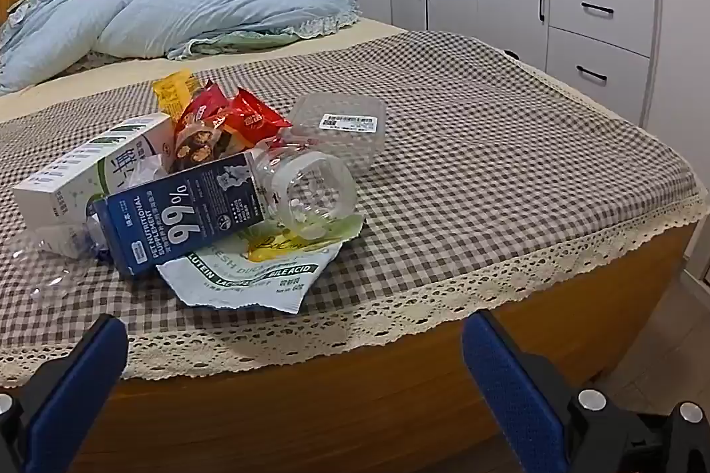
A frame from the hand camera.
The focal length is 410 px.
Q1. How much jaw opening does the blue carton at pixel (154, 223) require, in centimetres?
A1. 6.1

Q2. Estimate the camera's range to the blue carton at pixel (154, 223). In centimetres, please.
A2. 29.4

